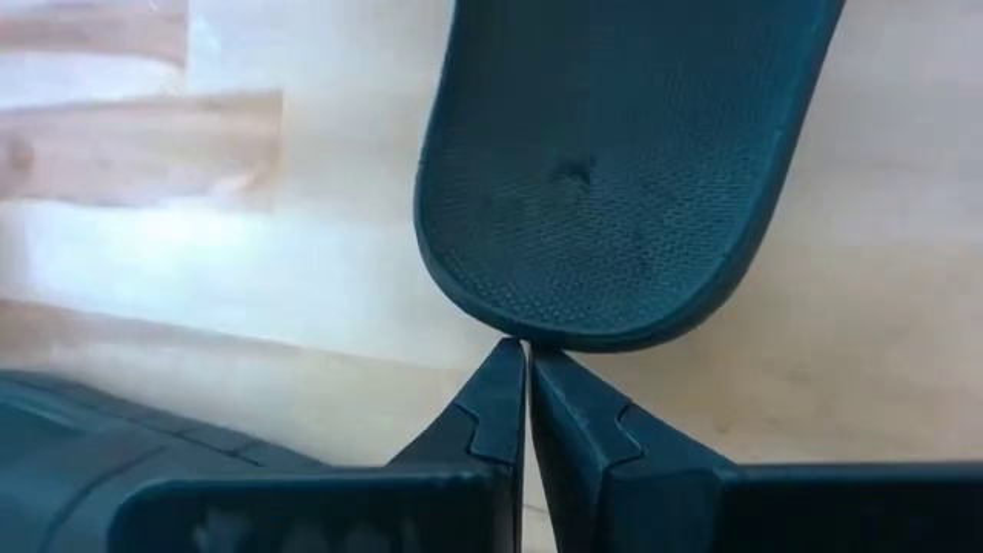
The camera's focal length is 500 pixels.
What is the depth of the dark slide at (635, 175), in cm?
12.3
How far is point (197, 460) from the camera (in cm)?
15.1
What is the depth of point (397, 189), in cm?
15.6
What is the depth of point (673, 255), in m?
0.12
